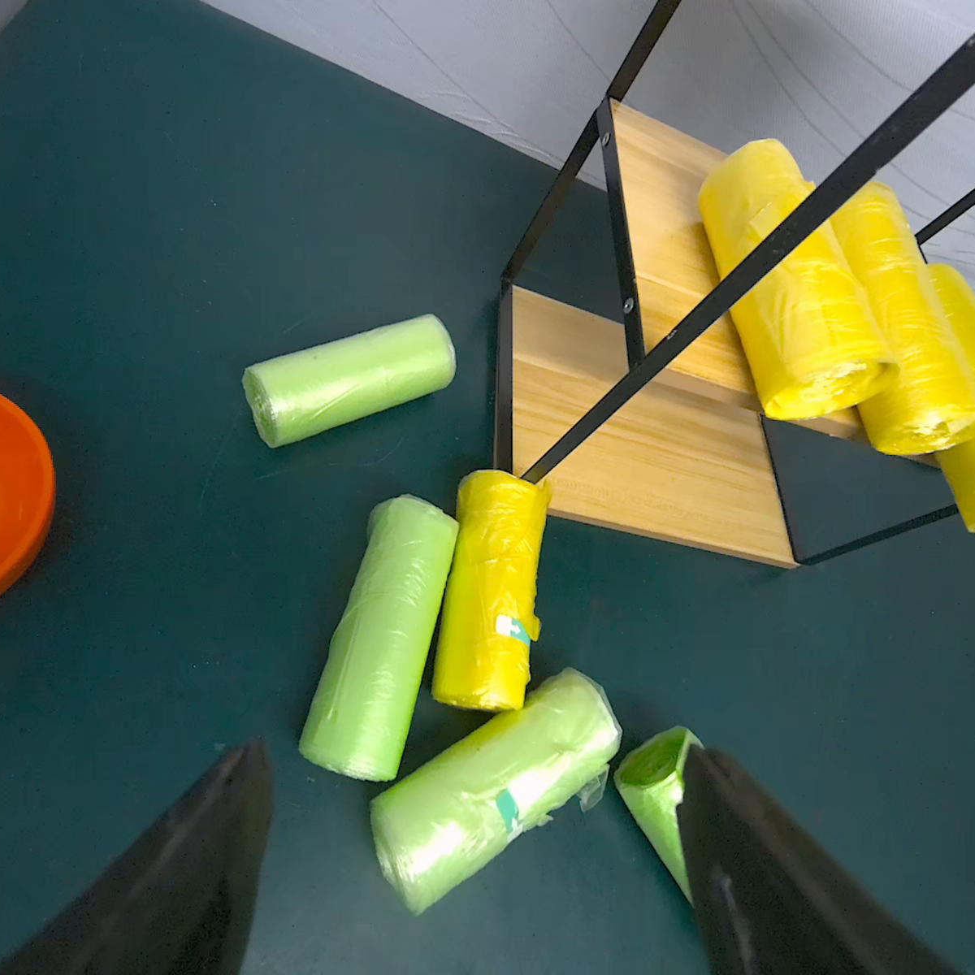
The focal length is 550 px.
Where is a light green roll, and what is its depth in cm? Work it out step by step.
Position in the image: (532, 760)
Opposite edges: (383, 870), (612, 712)
Size in the image = sqrt((612 - 383)^2 + (870 - 712)^2) = 278 px
Real size: about 14.0 cm
Depth = focal length * real size / size in the image = 550 * 14.0 / 278 = 27.7 cm
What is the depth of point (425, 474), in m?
0.388
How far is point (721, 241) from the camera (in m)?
0.291
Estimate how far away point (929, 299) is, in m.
0.273
